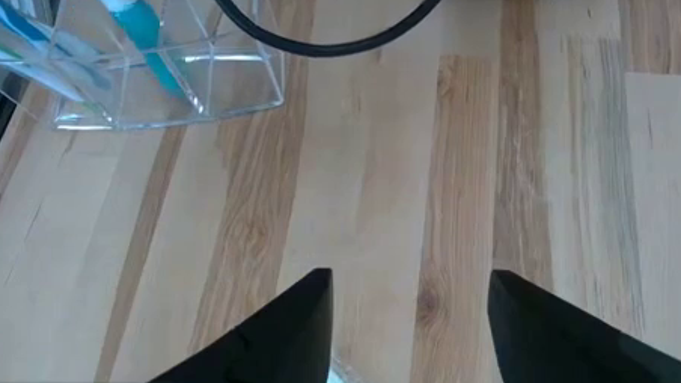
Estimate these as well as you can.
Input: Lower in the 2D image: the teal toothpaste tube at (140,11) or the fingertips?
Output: The fingertips.
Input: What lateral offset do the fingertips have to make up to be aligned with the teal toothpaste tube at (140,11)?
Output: 151 mm left.
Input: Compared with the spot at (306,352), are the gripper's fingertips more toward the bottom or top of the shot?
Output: Top.
